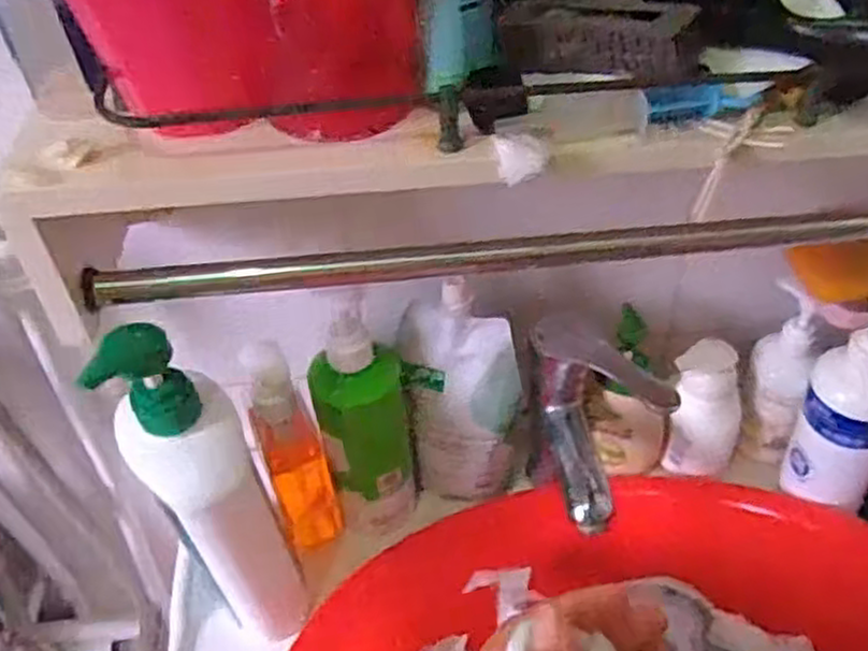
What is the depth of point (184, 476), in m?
0.456
